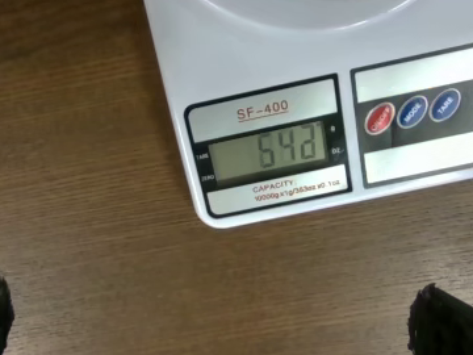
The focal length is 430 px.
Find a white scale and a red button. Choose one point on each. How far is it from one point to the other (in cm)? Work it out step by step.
White scale: pixel (344, 94), depth ≈ 18.6 cm
Red button: pixel (380, 117), depth ≈ 18.9 cm
Offset in the image plane ≈ 1.9 cm
Depth offset = 18.9 − 18.6 = 0.3 cm
Straight-line distance = √(offset in the image plane² + depth offset²) = √(1.9² + 0.3²) = 1.9 cm
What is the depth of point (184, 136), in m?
0.191
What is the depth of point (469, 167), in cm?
19.5
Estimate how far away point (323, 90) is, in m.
0.185
